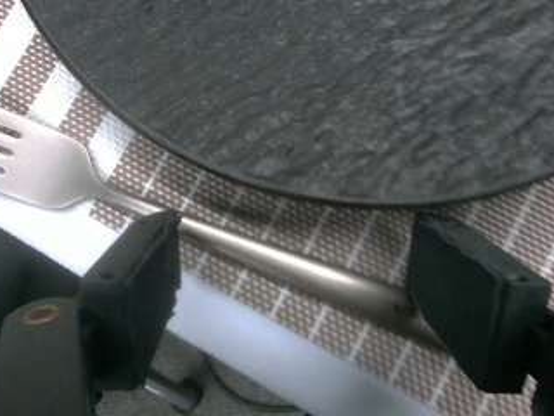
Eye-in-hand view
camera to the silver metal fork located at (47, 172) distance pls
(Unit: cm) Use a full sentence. The silver metal fork located at (47, 172) sits 11.2 centimetres from the camera.
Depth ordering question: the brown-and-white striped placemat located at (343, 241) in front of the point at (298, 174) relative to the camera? no
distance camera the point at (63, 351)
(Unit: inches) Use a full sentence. The point at (63, 351) is at a depth of 2.1 inches.
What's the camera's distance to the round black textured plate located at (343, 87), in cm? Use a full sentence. The round black textured plate located at (343, 87) appears at a camera distance of 10.4 centimetres.
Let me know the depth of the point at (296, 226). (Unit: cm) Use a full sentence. The point at (296, 226) appears at a camera distance of 11.5 centimetres.
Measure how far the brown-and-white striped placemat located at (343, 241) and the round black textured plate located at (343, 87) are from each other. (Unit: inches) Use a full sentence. The direct distance between the brown-and-white striped placemat located at (343, 241) and the round black textured plate located at (343, 87) works out to 1.8 inches.
